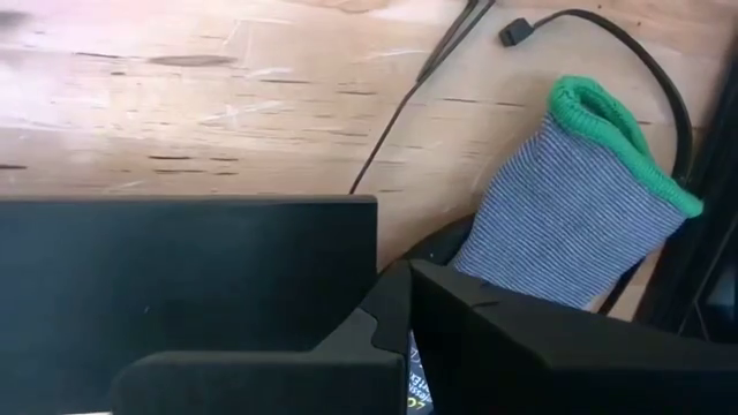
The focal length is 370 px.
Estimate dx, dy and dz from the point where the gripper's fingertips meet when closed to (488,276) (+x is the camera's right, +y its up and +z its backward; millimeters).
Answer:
(33, -6, -28)

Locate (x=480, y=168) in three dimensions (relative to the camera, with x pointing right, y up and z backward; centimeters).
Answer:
(4.0, 1.5, -13.6)

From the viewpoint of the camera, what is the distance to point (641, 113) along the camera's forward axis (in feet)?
0.436

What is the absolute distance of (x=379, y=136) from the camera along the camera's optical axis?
129 mm

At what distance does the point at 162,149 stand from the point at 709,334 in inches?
8.41

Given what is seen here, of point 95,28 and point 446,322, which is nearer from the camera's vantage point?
point 446,322

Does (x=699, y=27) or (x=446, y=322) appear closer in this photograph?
(x=446, y=322)

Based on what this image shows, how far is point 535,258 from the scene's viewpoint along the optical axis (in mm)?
135

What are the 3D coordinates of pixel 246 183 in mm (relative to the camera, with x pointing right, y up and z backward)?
(-44, 9, -131)

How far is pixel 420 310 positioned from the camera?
8.0cm

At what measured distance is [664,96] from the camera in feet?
0.430

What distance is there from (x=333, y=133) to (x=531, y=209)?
0.237 feet

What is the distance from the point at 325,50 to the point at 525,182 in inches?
3.07

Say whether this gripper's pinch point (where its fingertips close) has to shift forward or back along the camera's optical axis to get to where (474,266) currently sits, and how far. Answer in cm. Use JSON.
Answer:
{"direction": "forward", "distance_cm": 2.7}

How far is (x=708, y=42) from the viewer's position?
12.5 cm

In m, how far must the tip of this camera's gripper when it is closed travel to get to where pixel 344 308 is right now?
0.025

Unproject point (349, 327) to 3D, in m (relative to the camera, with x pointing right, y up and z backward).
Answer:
(-0.004, -0.021, -0.067)

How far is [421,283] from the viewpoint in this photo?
86mm

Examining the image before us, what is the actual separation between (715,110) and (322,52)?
14.2 cm

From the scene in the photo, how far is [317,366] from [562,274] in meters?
0.128

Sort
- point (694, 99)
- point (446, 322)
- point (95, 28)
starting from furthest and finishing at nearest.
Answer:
point (694, 99), point (95, 28), point (446, 322)

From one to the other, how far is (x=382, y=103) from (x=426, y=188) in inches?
1.36

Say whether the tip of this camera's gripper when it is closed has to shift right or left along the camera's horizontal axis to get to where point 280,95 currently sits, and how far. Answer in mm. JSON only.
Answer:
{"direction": "left", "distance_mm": 40}

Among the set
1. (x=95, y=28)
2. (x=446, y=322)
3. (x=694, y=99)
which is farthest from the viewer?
(x=694, y=99)

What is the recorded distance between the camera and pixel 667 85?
12.9 centimetres

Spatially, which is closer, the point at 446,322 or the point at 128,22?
the point at 446,322

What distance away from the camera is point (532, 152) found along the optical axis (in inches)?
4.71
